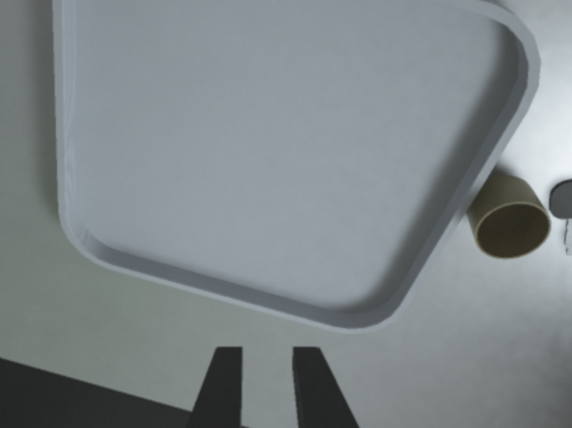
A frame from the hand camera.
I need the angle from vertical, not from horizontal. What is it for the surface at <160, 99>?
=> 90 degrees.
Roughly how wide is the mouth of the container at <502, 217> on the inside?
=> 3.9 cm.
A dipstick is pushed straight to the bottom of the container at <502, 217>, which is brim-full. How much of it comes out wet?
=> 2.9 cm.
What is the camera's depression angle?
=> 58 degrees.
